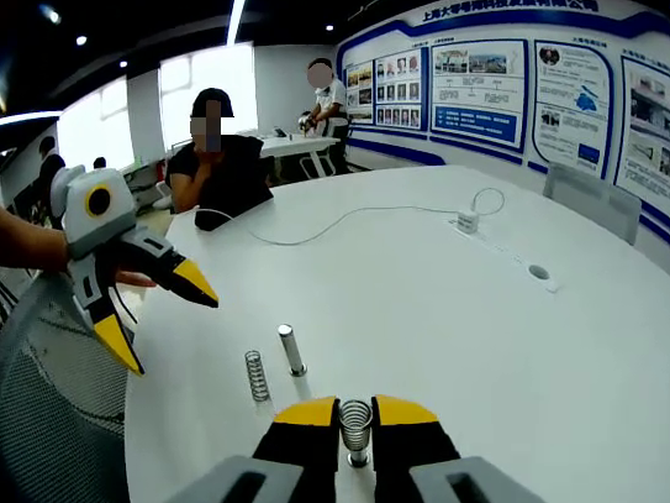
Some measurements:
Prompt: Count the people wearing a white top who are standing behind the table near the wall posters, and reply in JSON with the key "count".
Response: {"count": 1}

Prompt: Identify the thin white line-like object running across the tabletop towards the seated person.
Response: It is a white cable.

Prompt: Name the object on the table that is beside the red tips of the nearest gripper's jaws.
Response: The nearest gripper's jaw tips are yellow rather than red, and they are at a metal pin with a spring on it.

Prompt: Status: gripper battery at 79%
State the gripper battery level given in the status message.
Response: The gripper battery level is 79%.

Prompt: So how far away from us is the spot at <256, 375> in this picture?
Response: 21.3 cm.

